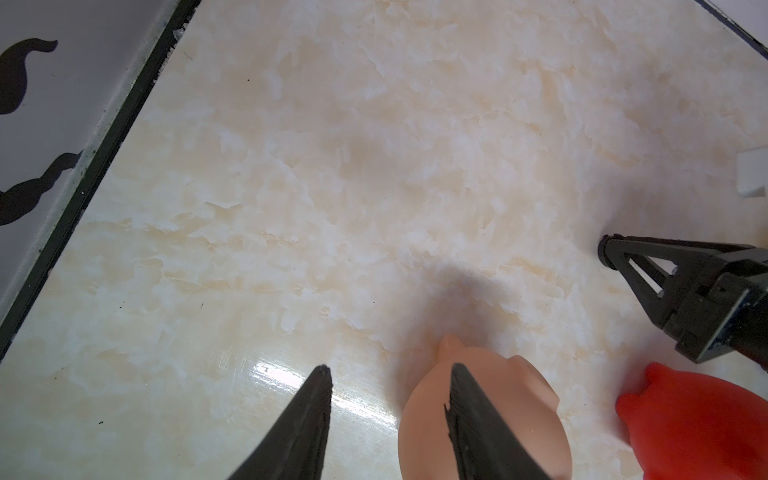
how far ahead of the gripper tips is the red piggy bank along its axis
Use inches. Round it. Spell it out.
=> Three inches
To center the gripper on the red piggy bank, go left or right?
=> Right
